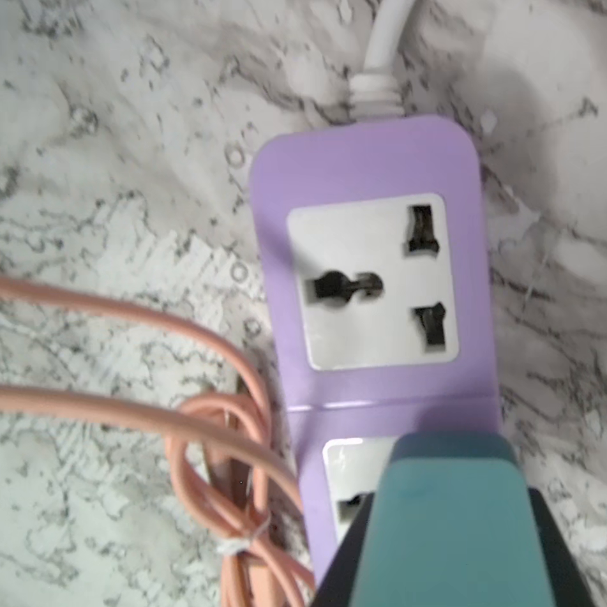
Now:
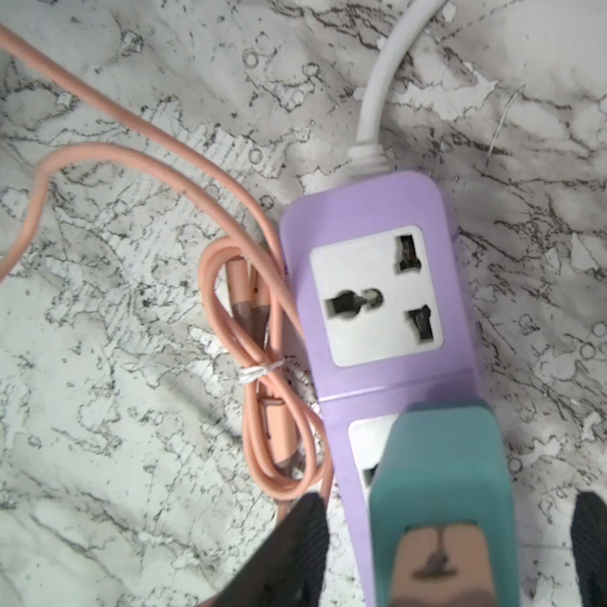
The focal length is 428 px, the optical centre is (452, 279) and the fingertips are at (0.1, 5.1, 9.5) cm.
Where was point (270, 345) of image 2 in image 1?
[254, 502]
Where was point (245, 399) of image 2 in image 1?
[224, 566]
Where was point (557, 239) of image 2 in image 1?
[601, 400]
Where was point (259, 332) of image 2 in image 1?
[239, 484]
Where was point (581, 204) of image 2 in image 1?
out of view
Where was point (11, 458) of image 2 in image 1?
out of view
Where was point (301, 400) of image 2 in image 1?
[288, 558]
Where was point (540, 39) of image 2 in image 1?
[601, 167]
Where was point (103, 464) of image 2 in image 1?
[56, 594]
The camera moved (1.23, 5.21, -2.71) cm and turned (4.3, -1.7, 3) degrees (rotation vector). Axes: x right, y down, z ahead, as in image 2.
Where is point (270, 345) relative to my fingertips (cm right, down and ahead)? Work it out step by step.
Same point in image 1: (254, 502)
Lens distortion: small
With the camera's turn undone = (254, 502) rotated by (-4.3, 1.7, -3) degrees = (274, 552)
Parallax in y = 552 - 345 = 207 px
Pixels from centre = 552 - 279 = 273 px
Depth = (focal length * move down - pixels from centre * move ahead) / parallax = (428 * 5.21 - 273 * (-2.71)) / 207 = (2229.88 - (-739.83)) / 207 = 2969.71 / 207 = 14.3 cm
Right of the camera = (x - centre x) * depth / focal length = (270 - 452) * 14.3 / 428 = -6.1 cm
Down from the camera = (y - centre y) * depth / focal length = (345 - 279) * 14.3 / 428 = 2.2 cm
Offset = (right, down, depth) - fingertips = (-6.1, 2.2, 14.3) - (0.1, 5.1, 9.5) = (-6.2, -2.9, 4.8) cm
Between the fingers? no
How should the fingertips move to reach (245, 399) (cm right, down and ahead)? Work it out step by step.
Same point in image 1: (224, 566)
Lens distortion: small
With the camera's turn undone = (224, 566) rotated by (-4.3, 1.7, -3) degrees = (244, 622)
Parallax in y = 622 - 399 = 223 px
Pixels from centre = 622 - 279 = 343 px
Depth = (focal length * move down - pixels from centre * move ahead) / parallax = (428 * 5.21 - 343 * (-2.71)) / 223 = (2229.88 - (-929.53)) / 223 = 3159.41 / 223 = 14.2 cm
Right of the camera ~ -6.9 cm
Down from the camera ~ 3.7 cm
Offset = (right, down, depth) - fingertips = (-6.9, 3.7, 14.2) - (0.1, 5.1, 9.5) = (-7.0, -1.4, 4.7) cm
Between the fingers? no
